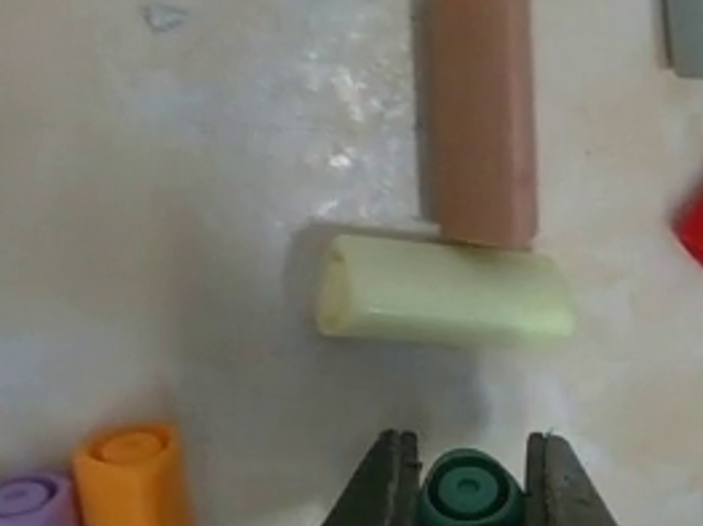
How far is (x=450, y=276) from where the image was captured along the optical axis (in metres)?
0.137

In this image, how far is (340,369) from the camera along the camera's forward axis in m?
0.146

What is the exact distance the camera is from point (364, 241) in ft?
0.450

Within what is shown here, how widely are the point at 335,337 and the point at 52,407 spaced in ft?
0.112

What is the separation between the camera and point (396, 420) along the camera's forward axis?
0.151m

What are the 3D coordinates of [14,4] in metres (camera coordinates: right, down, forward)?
(-0.033, -0.026, 0.121)

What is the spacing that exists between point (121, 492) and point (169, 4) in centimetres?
5.3

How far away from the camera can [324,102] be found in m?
0.135

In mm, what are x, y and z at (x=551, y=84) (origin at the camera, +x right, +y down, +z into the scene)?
(26, -22, 145)

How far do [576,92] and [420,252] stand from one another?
0.030 metres

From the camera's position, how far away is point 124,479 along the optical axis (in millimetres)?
130

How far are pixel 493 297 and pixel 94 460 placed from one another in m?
0.049

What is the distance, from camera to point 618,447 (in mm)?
166

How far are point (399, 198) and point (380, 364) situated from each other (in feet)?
0.071

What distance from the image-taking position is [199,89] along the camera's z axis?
130 millimetres

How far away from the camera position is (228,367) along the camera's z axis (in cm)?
14.1

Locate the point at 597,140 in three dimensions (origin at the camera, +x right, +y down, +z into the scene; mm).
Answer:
(33, -16, 150)

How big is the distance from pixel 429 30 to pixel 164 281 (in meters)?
0.042
